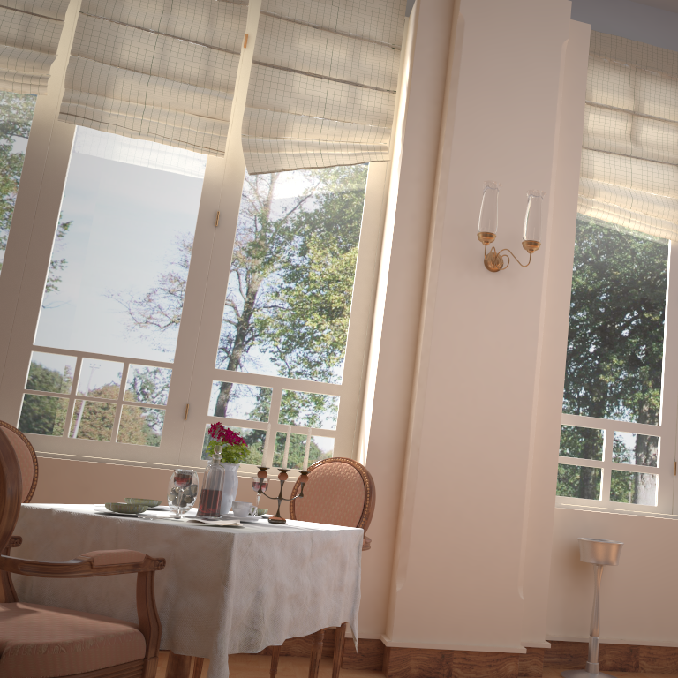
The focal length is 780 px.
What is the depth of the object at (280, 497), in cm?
257.2
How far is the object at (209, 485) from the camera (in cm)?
240.9
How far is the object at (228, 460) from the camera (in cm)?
255.3
